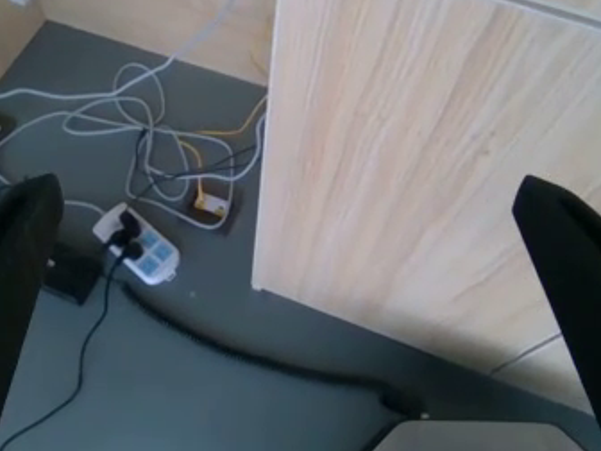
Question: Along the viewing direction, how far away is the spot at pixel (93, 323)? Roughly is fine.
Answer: It's about 94 centimeters away.

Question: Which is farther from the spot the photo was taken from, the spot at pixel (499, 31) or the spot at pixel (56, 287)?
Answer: It's the spot at pixel (56, 287).

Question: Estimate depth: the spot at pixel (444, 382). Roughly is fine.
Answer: 97 centimeters from the camera.

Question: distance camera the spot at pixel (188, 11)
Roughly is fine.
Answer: Maybe 107 centimeters.

